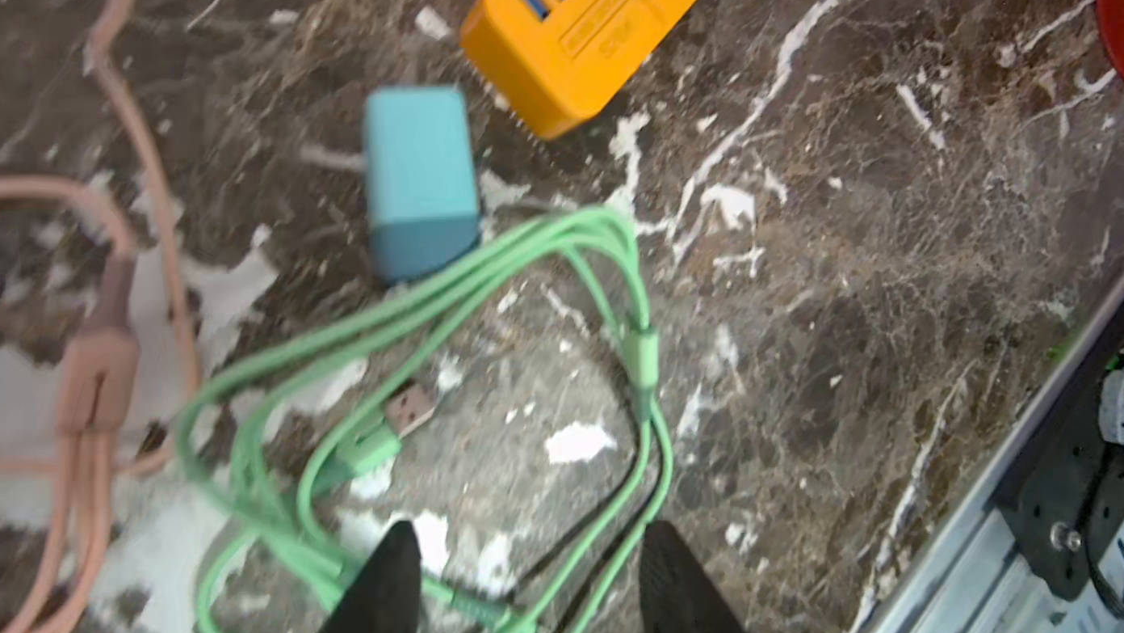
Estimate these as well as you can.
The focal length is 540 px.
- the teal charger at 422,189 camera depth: 5.4 in
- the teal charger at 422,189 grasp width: 1.1 in
